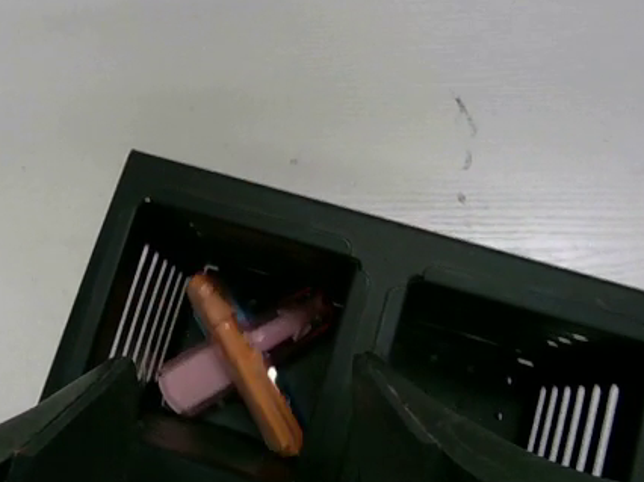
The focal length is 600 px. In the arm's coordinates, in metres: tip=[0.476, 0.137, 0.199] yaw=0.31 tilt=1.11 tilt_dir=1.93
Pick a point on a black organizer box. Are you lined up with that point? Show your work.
Black organizer box: at (569, 363)
Going straight down, the gripper lands at: (282, 396)
Gap right in the image ≈ 0.115 m
Gap up in the image ≈ 0.009 m
Image right, in the arm's axes = (cos(yaw), sin(yaw)) = (cos(0.31), sin(0.31)) = (0.952, 0.305)
Image up, in the arm's axes = (-sin(yaw), cos(yaw)) = (-0.305, 0.952)
Move = gap right * image right + gap up * image up = 0.115 * (0.952, 0.305) + 0.009 * (-0.305, 0.952) = (0.107, 0.044) m
Goal = tip + move = (0.476, 0.137) + (0.107, 0.044) = (0.583, 0.181) m
Distance to move = sqrt(0.107^2 + 0.044^2) = 0.116 m
Lined up (within 0.02 m)? 0.116 >= 0.02, so no
